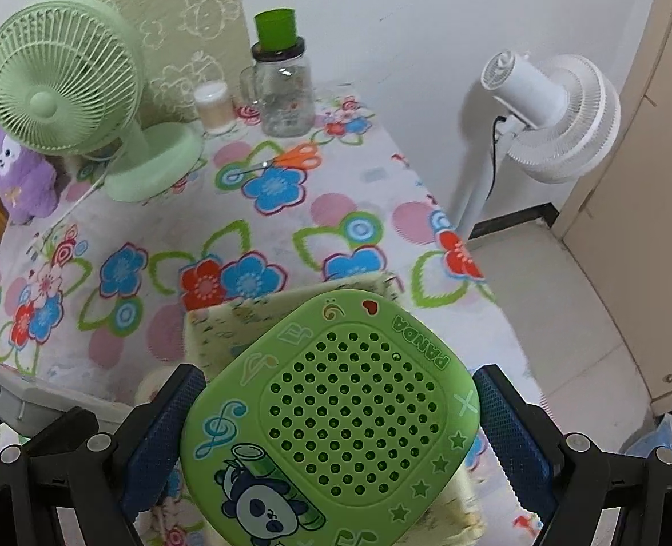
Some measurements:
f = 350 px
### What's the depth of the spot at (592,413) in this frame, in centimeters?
89.6 centimeters

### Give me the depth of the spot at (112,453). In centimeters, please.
6.4 centimeters

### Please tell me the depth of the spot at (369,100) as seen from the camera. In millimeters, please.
644 millimeters

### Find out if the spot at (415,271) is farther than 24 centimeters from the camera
yes

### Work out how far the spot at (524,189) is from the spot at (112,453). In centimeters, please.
132.3 centimeters

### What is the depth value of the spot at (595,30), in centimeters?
56.2 centimeters

